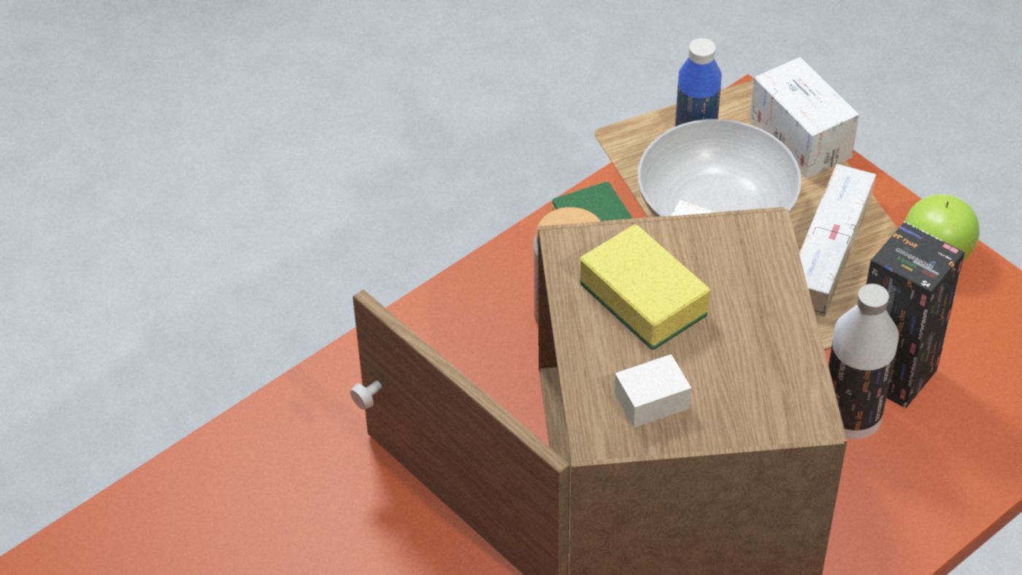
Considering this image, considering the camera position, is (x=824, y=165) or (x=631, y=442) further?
(x=824, y=165)

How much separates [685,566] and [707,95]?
626 millimetres

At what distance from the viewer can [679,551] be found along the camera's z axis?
197.1cm

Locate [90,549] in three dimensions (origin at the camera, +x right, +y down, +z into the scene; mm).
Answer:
(-428, 267, 2071)

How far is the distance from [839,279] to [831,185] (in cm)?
11.8

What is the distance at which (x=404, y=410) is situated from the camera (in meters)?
2.04

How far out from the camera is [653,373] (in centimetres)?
187.9

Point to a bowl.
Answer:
[717, 168]

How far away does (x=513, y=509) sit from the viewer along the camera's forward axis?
77.55 inches

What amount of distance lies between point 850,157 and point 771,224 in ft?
1.35

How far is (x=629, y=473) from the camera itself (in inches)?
73.46

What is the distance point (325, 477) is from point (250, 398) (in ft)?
0.45

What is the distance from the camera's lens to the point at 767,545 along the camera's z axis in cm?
197.8

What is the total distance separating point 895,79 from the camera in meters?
3.87

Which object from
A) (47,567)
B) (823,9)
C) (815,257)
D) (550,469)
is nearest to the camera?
(550,469)

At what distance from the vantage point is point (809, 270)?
2.25 m

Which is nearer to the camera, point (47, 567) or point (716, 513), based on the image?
point (716, 513)

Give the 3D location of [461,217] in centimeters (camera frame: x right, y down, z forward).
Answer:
(-8.9, -12.7, 365.2)
